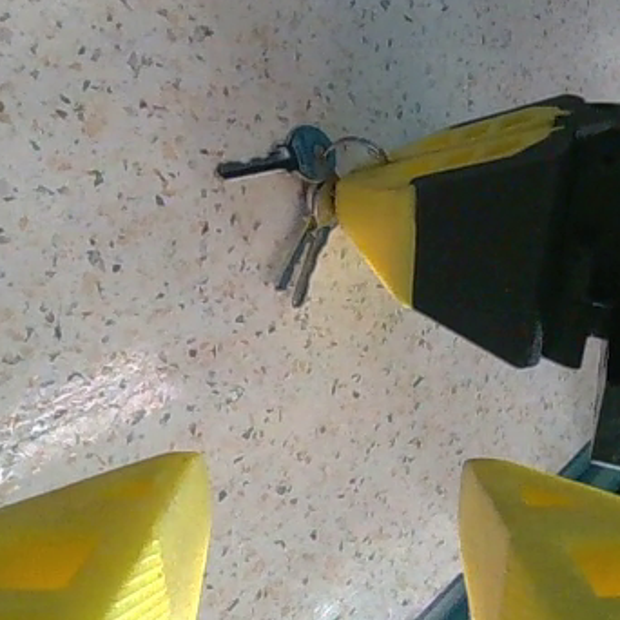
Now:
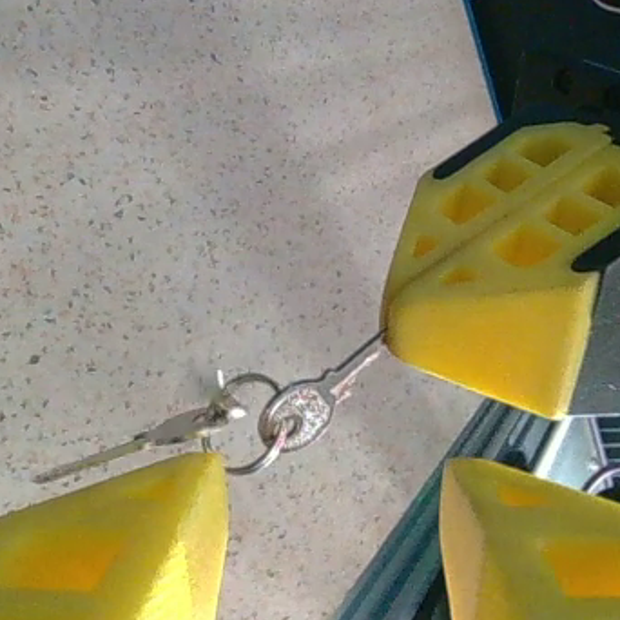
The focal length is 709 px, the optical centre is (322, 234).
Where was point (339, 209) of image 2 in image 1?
[604, 81]
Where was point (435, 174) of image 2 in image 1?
moved
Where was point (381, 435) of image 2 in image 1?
hidden
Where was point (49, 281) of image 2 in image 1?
[291, 67]
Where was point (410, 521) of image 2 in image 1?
[576, 464]
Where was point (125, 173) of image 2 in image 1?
out of view
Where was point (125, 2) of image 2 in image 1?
out of view
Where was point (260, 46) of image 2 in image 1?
out of view
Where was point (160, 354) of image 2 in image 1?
hidden
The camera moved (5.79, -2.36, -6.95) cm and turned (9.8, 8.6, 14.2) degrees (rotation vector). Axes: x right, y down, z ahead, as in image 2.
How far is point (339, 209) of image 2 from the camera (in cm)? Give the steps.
Match in image 1: (604, 81)
Lens distortion: small
Without the rotation = (604, 81) rotated by (-9.8, -8.6, -14.2) degrees = (454, 160)
Shift in x = 454 - 339 = 115 px
Pixels from centre = 454 - 322 = 132 px
Depth = (focal length · move right - pixels from centre · move ahead) / shift = (709 · 5.79 - 132 · (-6.95)) / 115 = (4105.11 - (-917.4)) / 115 = 5022.51 / 115 = 43.7 cm
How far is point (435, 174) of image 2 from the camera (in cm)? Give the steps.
Match in image 1: it moved, so can't triangulate
Estimated depth ≈ 16.0 cm
